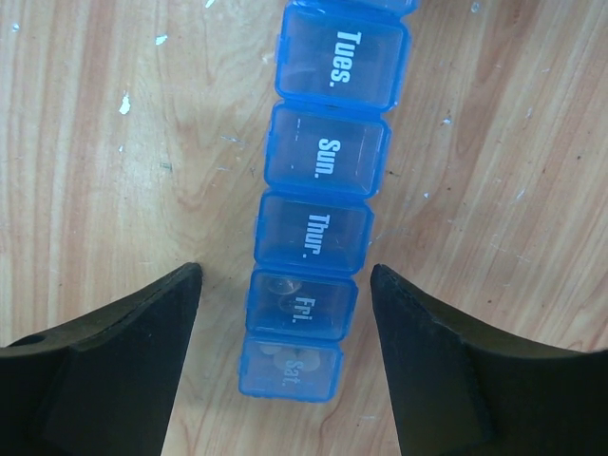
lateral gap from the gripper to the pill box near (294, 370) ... Right: 0.004 m.
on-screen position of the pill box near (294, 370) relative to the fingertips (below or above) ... Below.
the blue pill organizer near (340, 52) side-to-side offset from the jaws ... Right: 0.018 m.
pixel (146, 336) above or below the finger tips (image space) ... Below.
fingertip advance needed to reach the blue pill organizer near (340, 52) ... 0.029 m.
